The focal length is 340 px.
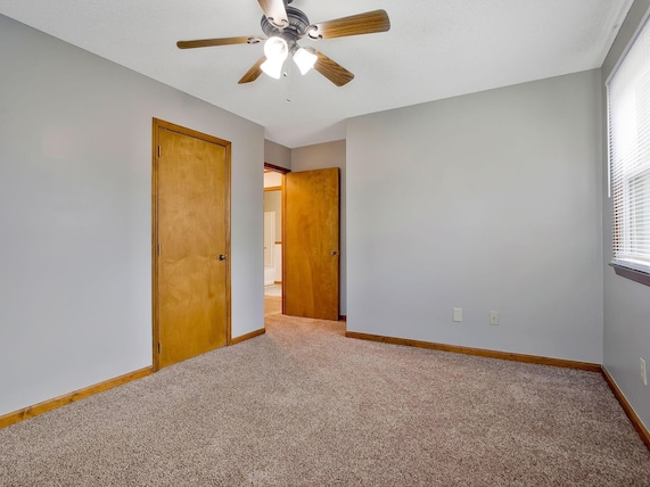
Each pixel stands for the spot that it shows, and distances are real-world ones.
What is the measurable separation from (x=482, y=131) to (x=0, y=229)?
12.3 ft

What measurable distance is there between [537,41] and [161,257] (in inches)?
132

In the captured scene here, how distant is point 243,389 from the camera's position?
254cm

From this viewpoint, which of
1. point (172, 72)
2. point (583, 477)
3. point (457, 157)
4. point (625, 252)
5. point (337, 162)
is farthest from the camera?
point (337, 162)

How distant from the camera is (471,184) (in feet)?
10.7

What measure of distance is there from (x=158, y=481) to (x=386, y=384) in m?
1.62

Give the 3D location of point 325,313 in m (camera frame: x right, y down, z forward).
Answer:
(0.00, 0.97, 4.75)

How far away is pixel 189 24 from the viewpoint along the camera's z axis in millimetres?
2155

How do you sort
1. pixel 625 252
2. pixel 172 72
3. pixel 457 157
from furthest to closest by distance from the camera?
pixel 457 157, pixel 172 72, pixel 625 252

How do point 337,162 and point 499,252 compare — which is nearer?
point 499,252

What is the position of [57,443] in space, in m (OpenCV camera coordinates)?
(-1.48, 1.10, 1.88)

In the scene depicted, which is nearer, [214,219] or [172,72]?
[172,72]

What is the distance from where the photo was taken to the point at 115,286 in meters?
2.64

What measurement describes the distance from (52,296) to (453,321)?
3.29 metres

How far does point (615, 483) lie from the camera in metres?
1.54

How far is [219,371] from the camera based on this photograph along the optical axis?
2903 mm

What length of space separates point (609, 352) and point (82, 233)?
3.98 meters

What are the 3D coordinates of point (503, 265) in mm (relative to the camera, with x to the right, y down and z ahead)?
(1639, 203, 3133)

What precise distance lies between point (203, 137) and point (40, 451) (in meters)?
2.65

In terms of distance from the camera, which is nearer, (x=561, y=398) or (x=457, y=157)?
(x=561, y=398)

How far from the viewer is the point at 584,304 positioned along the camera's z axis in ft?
9.27

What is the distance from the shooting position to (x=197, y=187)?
3281 millimetres

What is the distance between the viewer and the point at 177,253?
3115 mm
